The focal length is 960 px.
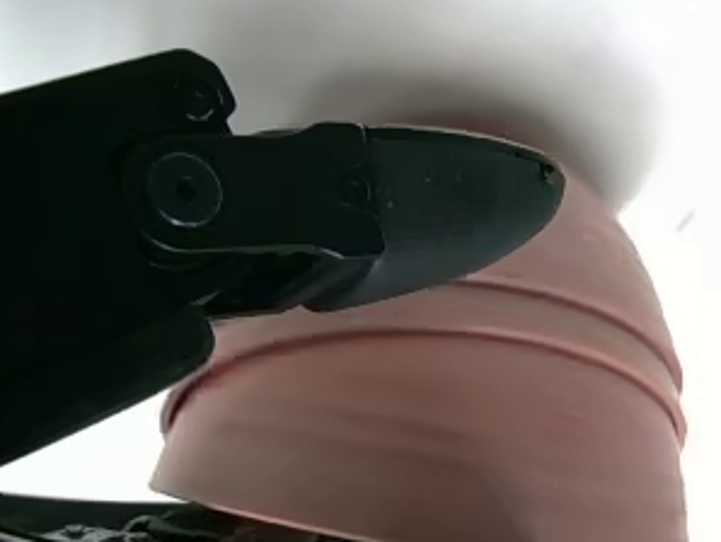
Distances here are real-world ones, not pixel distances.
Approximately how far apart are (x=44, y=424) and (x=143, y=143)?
0.028 m

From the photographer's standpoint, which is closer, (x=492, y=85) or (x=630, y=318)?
(x=630, y=318)

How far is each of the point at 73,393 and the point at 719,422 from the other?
0.387 meters

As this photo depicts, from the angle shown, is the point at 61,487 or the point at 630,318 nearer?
the point at 630,318

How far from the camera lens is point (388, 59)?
0.759 ft

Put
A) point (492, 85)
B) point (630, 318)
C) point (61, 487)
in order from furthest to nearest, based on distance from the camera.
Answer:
point (61, 487)
point (492, 85)
point (630, 318)

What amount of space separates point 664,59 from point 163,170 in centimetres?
16.4

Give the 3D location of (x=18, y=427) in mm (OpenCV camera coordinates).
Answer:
(-29, 13, 82)

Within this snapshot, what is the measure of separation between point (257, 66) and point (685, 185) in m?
0.121

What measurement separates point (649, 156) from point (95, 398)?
202 mm

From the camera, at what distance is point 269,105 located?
24.8 centimetres

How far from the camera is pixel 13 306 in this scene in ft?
0.269

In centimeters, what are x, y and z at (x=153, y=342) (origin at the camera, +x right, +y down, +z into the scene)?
(-1.9, 0.7, 9.0)

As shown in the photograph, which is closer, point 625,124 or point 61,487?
point 625,124

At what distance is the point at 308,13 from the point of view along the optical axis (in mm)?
220

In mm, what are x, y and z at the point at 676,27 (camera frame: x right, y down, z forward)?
(70, -53, 216)

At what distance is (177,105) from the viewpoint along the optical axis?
0.098 meters

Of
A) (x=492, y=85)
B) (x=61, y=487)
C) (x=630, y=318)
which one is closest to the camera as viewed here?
(x=630, y=318)

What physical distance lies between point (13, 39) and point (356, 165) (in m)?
0.153

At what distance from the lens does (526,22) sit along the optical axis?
0.717 ft

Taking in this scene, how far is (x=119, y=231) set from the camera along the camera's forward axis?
9.0 cm

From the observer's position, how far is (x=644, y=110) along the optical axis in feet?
0.791

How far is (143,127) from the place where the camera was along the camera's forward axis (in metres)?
0.095
